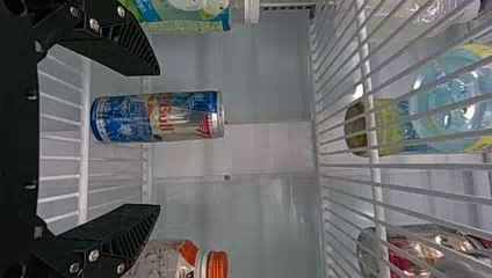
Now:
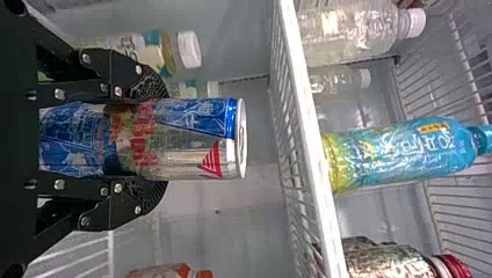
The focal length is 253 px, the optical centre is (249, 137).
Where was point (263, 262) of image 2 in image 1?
[281, 243]
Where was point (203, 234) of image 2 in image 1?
[208, 203]
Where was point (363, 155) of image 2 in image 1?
out of view
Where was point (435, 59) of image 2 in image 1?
out of view
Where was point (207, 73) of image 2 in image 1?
out of view
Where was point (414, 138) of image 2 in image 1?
out of view
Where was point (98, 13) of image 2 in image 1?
out of view
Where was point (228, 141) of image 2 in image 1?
moved
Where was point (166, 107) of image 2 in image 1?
moved
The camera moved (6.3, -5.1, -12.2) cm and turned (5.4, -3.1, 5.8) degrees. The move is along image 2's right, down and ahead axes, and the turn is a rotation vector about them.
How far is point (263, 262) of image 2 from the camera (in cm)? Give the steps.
Match in image 1: (281, 243)
Lens distortion: small
With the camera's turn undone = (281, 243) rotated by (-5.4, 3.1, -5.8) degrees = (309, 269)
Parallax in x = 309 - 263 = 46 px
Pixels from centre = 309 - 249 = 60 px
Depth = (focal length * move right - pixels from centre * move ahead) / parallax = (253 * 6.3 - 60 * (-12.2)) / 46 = (1593.9 - (-732)) / 46 = 2325.9 / 46 = 50.6 cm
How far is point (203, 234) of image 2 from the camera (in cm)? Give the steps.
Match in image 1: (208, 203)
Lens distortion: small
With the camera's turn undone = (208, 203) rotated by (-5.4, 3.1, -5.8) degrees = (229, 232)
Parallax in x = 229 - 203 = 26 px
Pixels from centre = 229 - 249 = -20 px
Depth = (focal length * move right - pixels from centre * move ahead) / parallax = (253 * 6.3 - (-20) * (-12.2)) / 26 = (1593.9 - 244) / 26 = 1349.9 / 26 = 51.9 cm
